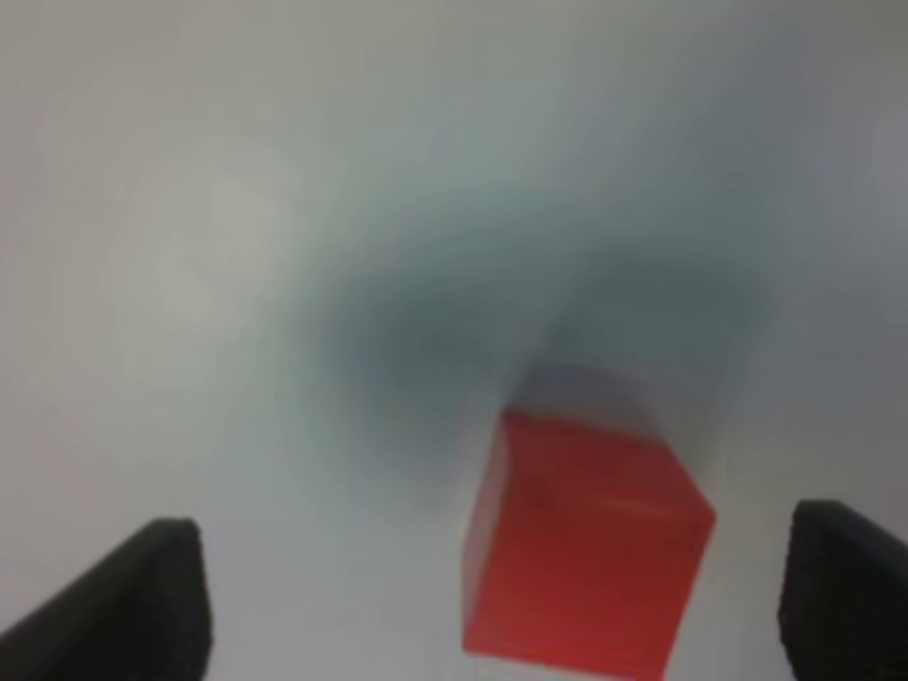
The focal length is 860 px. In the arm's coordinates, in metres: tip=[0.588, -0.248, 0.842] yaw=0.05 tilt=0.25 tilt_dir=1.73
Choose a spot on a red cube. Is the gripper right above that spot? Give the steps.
Red cube: pixel (590, 561)
Where the gripper would land: (466, 423)
Error right in the image ≈ 0.022 m
Error up in the image ≈ -0.016 m
Image right, in the arm's axes = (cos(yaw), sin(yaw)) = (cos(0.05), sin(0.05)) = (0.999, 0.050)
Image up, in the arm's axes = (-sin(yaw), cos(yaw)) = (-0.050, 0.999)
Move = error right × image right + error up × image up = 0.022 × (0.999, 0.050) + (-0.016) × (-0.050, 0.999) = (0.023, -0.015) m
New position = tip + move = (0.588, -0.248) + (0.023, -0.015) = (0.611, -0.263) m
Distance to move = √(0.023² + (-0.015)²) = 0.027 m
Lined up (within 0.02 m)? 0.027 ≥ 0.02, so no
